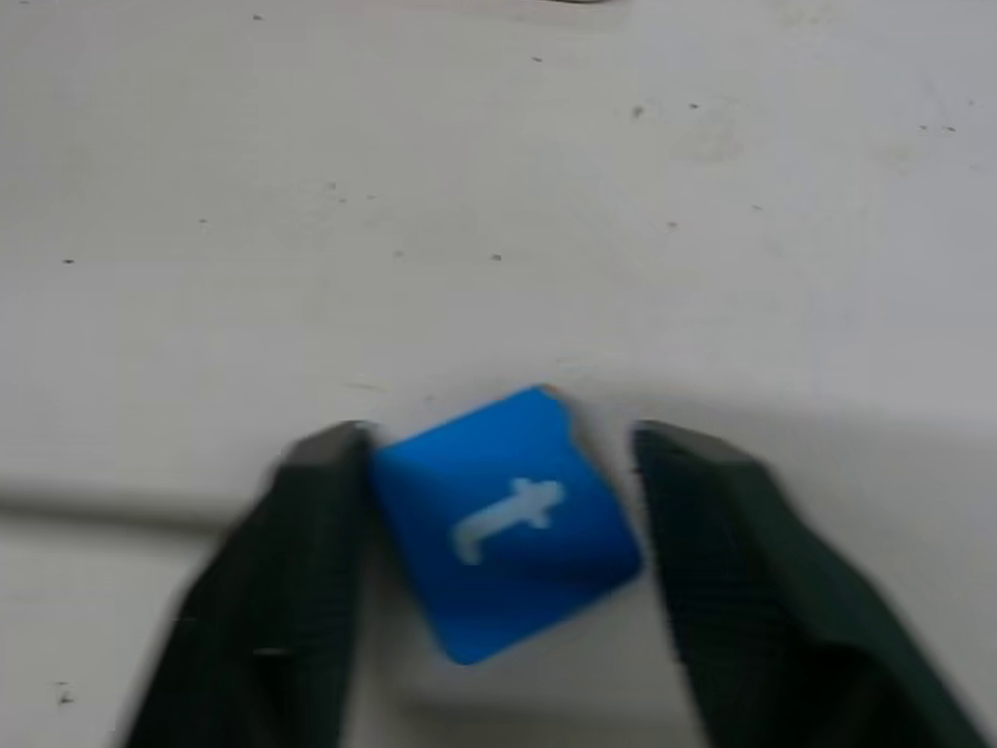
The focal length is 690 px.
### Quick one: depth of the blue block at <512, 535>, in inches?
3.5 in

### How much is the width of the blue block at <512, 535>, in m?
0.029 m

